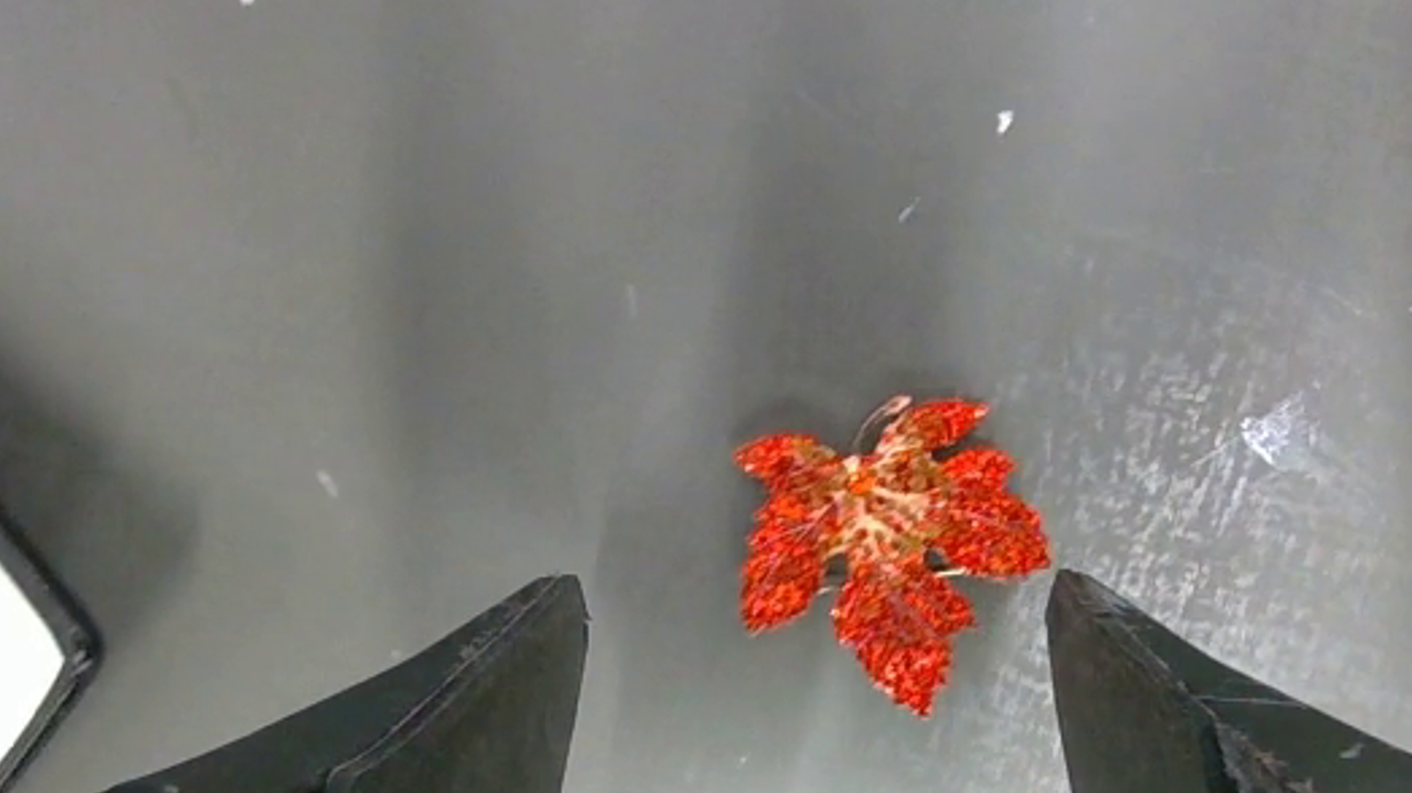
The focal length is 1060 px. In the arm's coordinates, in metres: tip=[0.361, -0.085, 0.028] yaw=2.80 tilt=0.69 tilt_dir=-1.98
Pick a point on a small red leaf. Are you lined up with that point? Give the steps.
Small red leaf: pixel (878, 543)
Where the gripper would land, going straight down: (809, 587)
Offset right in the image ≈ 0.010 m
Offset up in the image ≈ 0.007 m
Image right, in the arm's axes = (cos(yaw), sin(yaw)) = (cos(2.80), sin(2.80)) = (-0.942, 0.335)
Image up, in the arm's axes = (-sin(yaw), cos(yaw)) = (-0.335, -0.942)
Move = offset right × image right + offset up × image up = 0.010 × (-0.942, 0.335) + 0.007 × (-0.335, -0.942) = (-0.012, -0.003) m
Target = tip + move = (0.361, -0.085) + (-0.012, -0.003) = (0.349, -0.088) m
Distance to move = √((-0.012)² + (-0.003)²) = 0.012 m
Lined up (within 0.02 m)? 0.012 < 0.02, so yes
